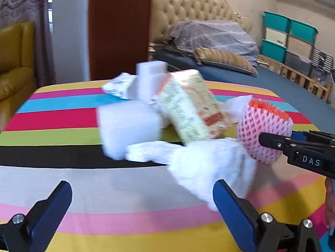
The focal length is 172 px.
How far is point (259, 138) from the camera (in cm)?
17.9
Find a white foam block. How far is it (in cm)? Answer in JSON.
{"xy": [129, 130], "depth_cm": 19.4}
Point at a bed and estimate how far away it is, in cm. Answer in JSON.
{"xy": [212, 43], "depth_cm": 146.2}
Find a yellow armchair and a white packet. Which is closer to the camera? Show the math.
Yellow armchair: at (4, 68), depth ≈ 96.1 cm
White packet: at (119, 86), depth ≈ 32.8 cm
Depths: 32.8 < 96.1
Answer: white packet
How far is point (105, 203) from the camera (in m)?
0.163
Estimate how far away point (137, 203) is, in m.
0.166
